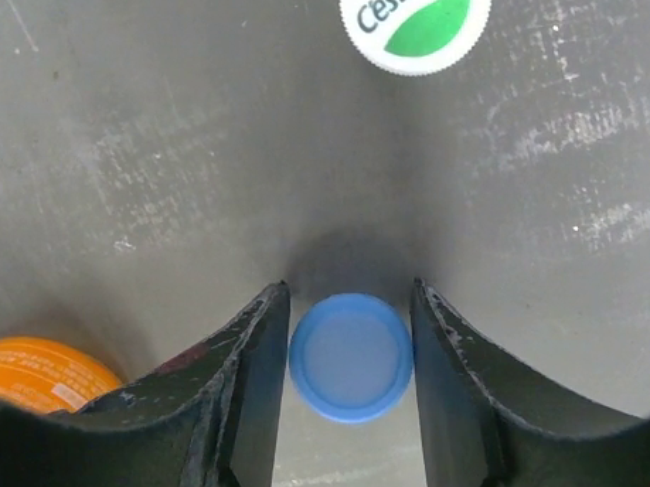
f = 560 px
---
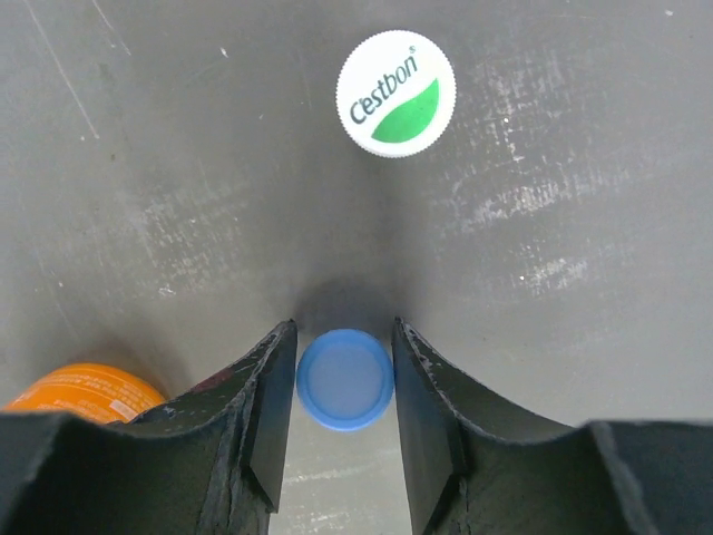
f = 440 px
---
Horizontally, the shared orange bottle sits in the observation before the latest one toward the left.
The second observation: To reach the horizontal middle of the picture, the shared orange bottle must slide right.
